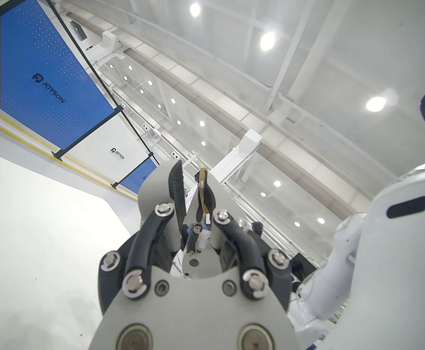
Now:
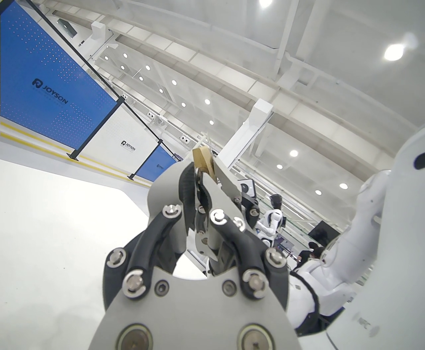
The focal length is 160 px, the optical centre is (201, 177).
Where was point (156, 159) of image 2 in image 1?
[144, 171]
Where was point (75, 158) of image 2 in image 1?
[59, 158]
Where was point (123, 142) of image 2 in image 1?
[113, 149]
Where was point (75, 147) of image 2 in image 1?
[62, 147]
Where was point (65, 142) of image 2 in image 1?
[52, 140]
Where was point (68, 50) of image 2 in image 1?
[75, 52]
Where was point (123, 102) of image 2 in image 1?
[120, 111]
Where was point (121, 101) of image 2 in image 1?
[118, 110]
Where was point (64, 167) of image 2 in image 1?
[45, 165]
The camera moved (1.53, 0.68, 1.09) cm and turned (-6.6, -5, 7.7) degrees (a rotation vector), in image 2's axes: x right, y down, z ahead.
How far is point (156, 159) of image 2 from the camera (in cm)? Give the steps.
Match in image 1: (144, 171)
Lens distortion: small
With the camera's turn undone = (144, 171) rotated by (6.6, 5, -7.7) degrees = (157, 160)
Shift in x = 157 − 156 = 1 px, too small to triangulate
Depth by eye ≈ 394.0 cm
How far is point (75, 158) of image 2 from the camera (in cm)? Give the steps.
Match in image 1: (59, 158)
Lens distortion: too large to triangulate
Depth by eye ≈ 221.1 cm
